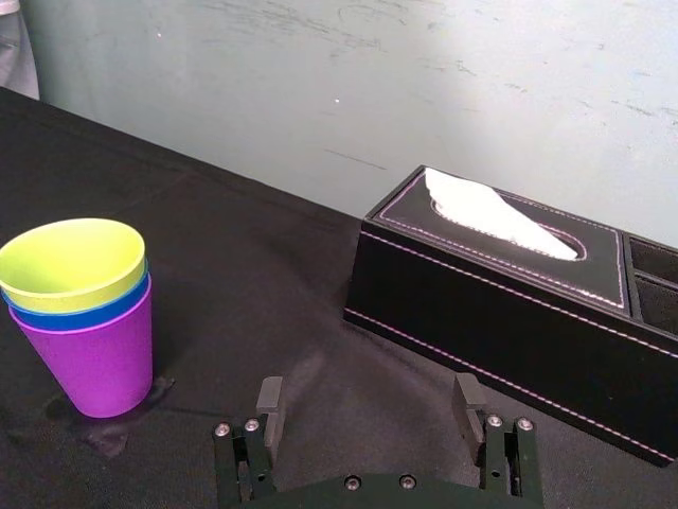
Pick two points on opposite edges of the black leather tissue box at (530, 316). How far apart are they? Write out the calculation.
Real span ≈ 14.8 cm
Opposite edges: (497, 388), (577, 217)
Apparent span = sqrt((577 - 497)^2 + (388 - 217)^2) = 189 px
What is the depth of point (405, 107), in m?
0.642
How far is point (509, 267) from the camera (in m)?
0.260
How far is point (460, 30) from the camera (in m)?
0.559
